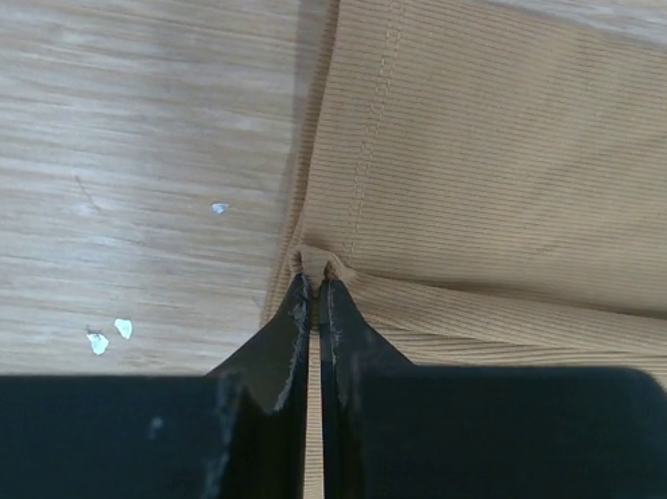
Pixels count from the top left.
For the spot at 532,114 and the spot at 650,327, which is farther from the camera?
the spot at 650,327
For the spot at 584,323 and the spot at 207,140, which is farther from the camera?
the spot at 584,323
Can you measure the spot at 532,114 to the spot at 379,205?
5.4 cm
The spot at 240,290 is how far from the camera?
16.9 cm
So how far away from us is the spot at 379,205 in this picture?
16.4 cm
